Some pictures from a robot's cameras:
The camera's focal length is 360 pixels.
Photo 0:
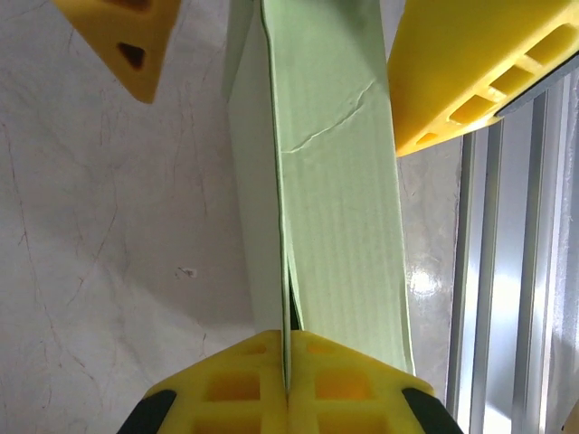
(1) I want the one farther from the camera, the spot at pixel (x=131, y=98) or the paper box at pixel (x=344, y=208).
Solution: the spot at pixel (x=131, y=98)
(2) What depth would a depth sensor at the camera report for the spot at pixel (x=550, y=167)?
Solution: 23.0 centimeters
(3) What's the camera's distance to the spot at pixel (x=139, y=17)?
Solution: 6.3 centimeters
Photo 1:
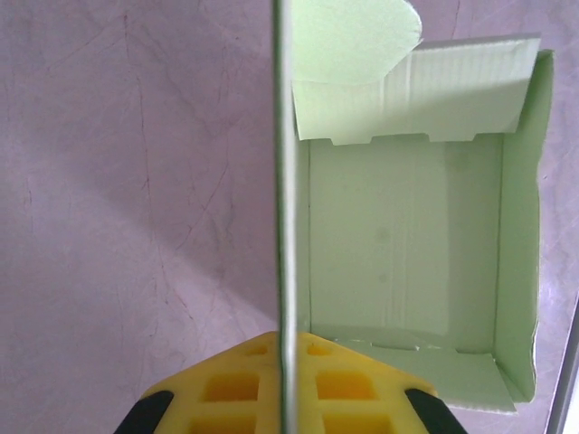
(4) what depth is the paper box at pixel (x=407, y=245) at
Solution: 19.6 centimeters
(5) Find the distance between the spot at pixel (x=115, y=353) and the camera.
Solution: 22.8 centimeters
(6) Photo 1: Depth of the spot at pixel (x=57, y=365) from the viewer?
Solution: 23.3 centimeters
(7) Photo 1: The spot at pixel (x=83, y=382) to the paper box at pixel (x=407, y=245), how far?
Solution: 22.4 centimeters
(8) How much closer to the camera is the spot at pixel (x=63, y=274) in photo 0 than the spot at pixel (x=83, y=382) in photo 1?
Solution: 3.5 centimeters
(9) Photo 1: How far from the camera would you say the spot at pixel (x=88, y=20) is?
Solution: 21.0 centimeters
